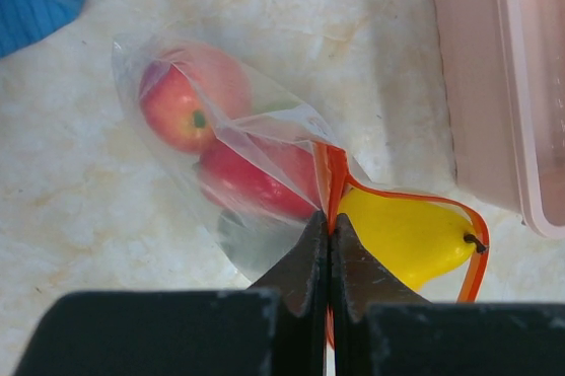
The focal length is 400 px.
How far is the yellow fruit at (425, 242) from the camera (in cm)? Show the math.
True span ≈ 6.0 cm
Edge pixels: (375, 195), (453, 269)
Apparent span = sqrt((453 - 375)^2 + (269 - 195)^2) = 108 px
Distance = focal length * true span / apparent span = 400 * 6.0 / 108 = 22.2 cm
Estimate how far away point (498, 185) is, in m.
0.37
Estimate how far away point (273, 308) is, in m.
0.04
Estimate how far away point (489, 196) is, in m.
0.39
